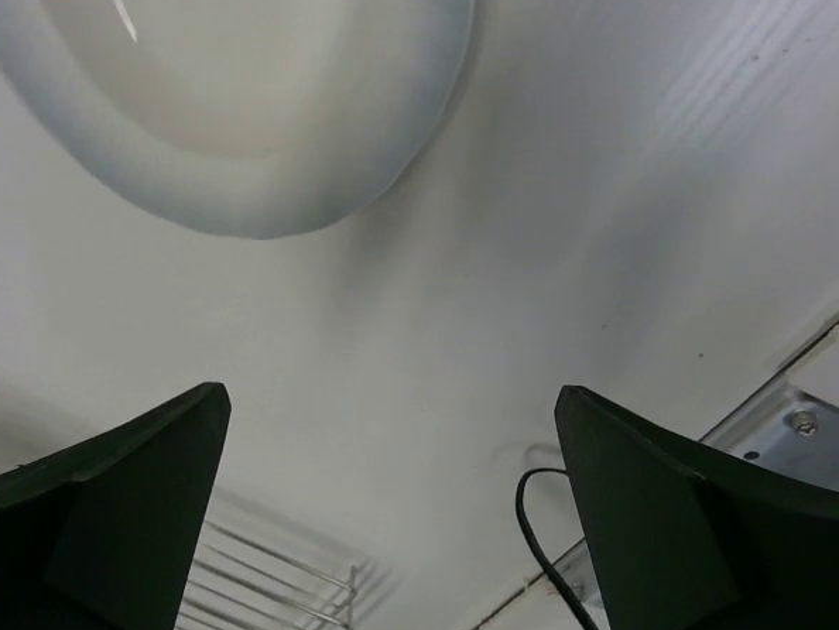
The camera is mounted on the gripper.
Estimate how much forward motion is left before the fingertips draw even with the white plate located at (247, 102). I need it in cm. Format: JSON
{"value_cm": 12.7}

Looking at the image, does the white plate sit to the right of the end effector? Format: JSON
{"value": false}

